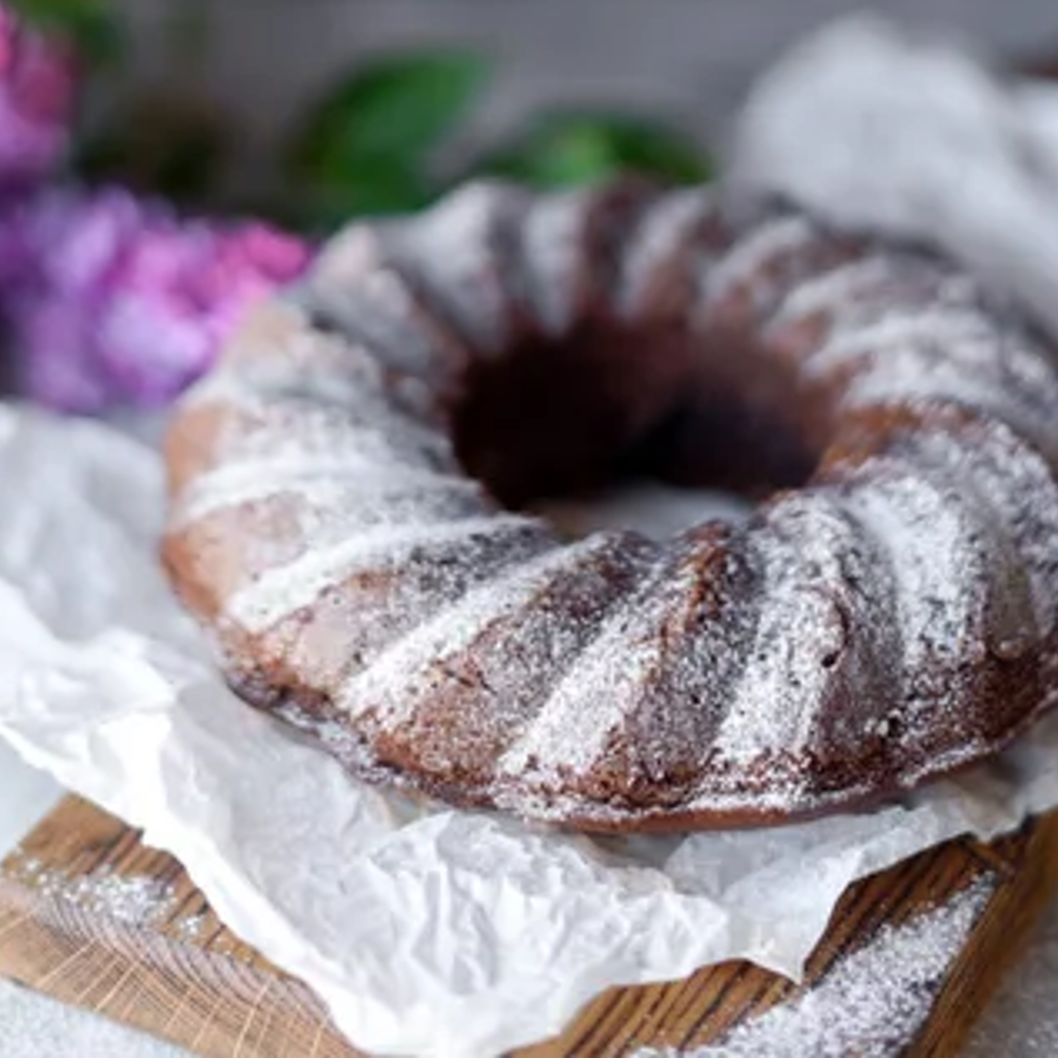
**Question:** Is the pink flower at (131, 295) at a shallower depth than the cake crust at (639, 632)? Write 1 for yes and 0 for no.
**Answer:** 0

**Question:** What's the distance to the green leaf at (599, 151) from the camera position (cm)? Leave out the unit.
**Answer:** 111.4

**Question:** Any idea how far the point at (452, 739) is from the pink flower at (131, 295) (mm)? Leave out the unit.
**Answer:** 228

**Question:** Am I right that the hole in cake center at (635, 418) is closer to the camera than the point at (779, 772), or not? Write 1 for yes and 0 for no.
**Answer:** 0

